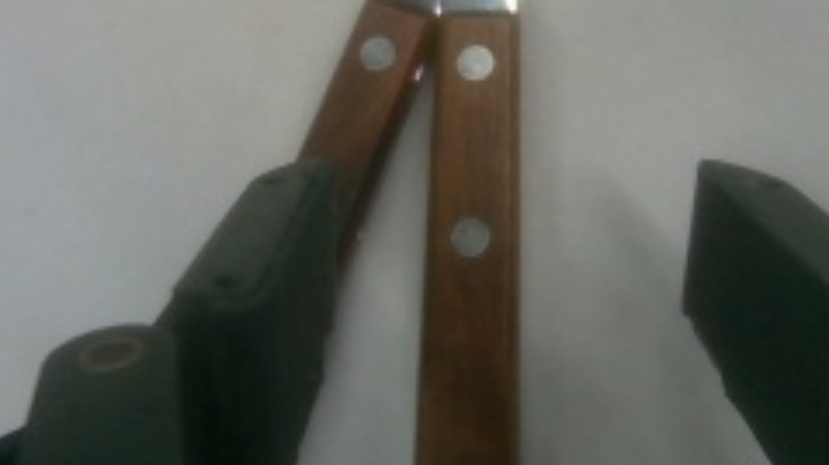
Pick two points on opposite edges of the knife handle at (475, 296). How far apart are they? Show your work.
True span ≈ 1.4 cm
Edges: (424, 295), (518, 298)
Apparent span = sqrt((518 - 424)^2 + (298 - 295)^2) = 94 px
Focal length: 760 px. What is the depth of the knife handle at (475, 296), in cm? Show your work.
Depth = focal length * true span / apparent span = 760 * 1.4 / 94 = 11.3 cm
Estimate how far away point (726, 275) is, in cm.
8.5
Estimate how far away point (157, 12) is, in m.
0.140
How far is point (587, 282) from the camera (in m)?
0.122
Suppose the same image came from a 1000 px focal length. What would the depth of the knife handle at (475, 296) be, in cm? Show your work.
Depth = focal length * true span / apparent span = 1000 * 1.4 / 94 = 14.9 cm
